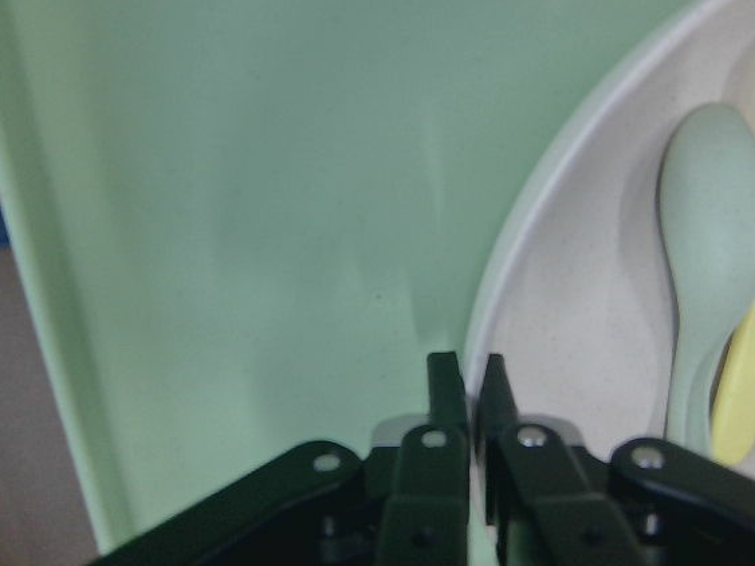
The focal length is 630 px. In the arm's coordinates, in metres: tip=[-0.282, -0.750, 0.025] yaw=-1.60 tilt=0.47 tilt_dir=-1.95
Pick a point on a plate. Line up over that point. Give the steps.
Plate: at (575, 301)
Going straight down, the gripper lands at: (428, 352)
Offset right in the image ≈ 0.042 m
Offset up in the image ≈ 0.011 m
Image right, in the arm's axes = (cos(yaw), sin(yaw)) = (cos(-1.60), sin(-1.60)) = (-0.029, -1.000)
Image up, in the arm's axes = (-sin(yaw), cos(yaw)) = (1.000, -0.029)
Move = offset right × image right + offset up × image up = 0.042 × (-0.029, -1.000) + 0.011 × (1.000, -0.029) = (0.010, -0.042) m
Target = tip + move = (-0.282, -0.750) + (0.010, -0.042) = (-0.272, -0.792) m
Distance to move = √(0.010² + (-0.042)²) = 0.043 m
Already lined up (within 0.02 m)? 0.043 ≥ 0.02, so no
